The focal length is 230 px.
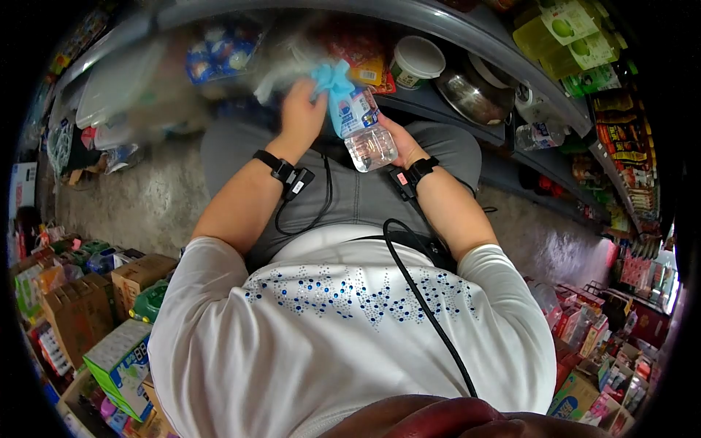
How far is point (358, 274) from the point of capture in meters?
0.26

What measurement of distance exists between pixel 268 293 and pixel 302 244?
19.0cm

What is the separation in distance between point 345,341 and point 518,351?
0.596ft

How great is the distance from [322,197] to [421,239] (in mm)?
218

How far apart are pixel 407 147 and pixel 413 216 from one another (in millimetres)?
150

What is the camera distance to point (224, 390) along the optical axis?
5.00 inches

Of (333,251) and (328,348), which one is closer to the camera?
(328,348)

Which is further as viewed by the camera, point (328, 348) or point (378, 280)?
point (378, 280)

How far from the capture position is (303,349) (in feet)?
0.57

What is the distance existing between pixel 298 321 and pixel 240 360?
6.7 cm

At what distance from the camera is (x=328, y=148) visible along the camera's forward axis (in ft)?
1.57

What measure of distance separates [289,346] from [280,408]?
2.28 inches

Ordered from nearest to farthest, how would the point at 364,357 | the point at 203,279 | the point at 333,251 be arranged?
the point at 364,357, the point at 203,279, the point at 333,251

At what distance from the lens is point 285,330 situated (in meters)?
0.18

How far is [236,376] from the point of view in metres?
0.14

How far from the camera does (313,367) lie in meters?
0.16

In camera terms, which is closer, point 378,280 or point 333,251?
point 378,280

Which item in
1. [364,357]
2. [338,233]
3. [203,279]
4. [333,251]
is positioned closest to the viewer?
[364,357]

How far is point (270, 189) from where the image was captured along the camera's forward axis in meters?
0.37

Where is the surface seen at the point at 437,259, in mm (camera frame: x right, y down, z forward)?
(169, 53, 417)

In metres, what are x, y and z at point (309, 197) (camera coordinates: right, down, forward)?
(-0.086, -0.070, 0.450)

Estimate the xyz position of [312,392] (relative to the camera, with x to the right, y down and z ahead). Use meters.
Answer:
(-0.031, 0.126, 0.142)

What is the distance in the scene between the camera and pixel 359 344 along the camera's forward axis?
190mm
